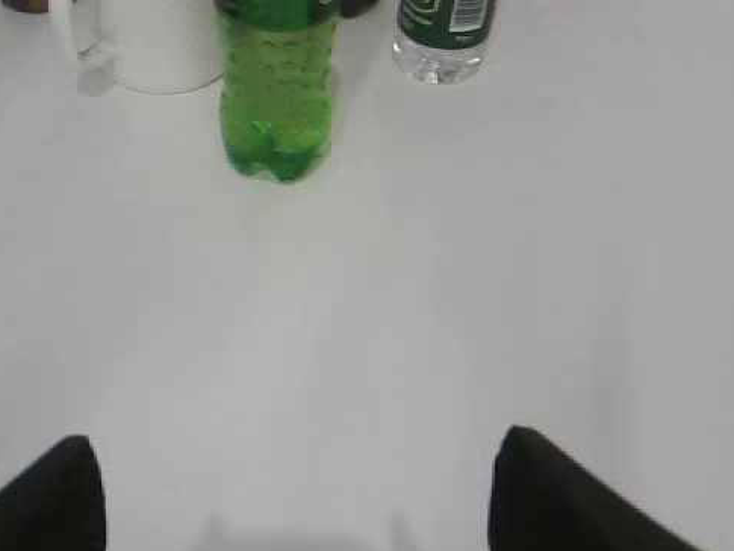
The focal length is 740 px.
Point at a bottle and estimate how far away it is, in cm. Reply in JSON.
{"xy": [439, 34], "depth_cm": 41.2}
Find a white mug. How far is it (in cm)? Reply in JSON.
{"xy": [158, 46], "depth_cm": 39.3}
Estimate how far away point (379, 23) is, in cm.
47.5
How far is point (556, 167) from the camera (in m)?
0.398
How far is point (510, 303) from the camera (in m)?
0.342
